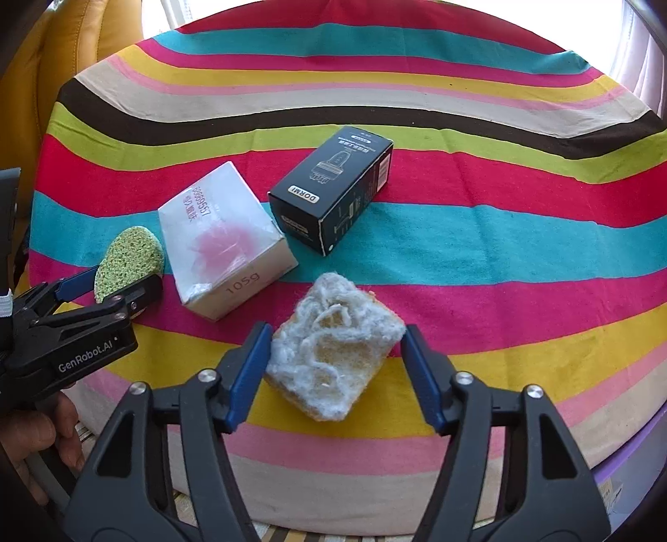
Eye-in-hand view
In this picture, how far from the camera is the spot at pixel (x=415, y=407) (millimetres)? 114 millimetres.
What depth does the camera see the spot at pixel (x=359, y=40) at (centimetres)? 30.5 centimetres.
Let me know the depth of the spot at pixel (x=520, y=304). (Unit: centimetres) 13.5 centimetres.
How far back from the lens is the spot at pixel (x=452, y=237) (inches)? 6.4 inches.
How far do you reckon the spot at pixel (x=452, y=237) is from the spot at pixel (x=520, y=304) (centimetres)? 6.7 centimetres.
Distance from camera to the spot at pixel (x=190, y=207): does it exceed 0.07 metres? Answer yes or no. Yes.
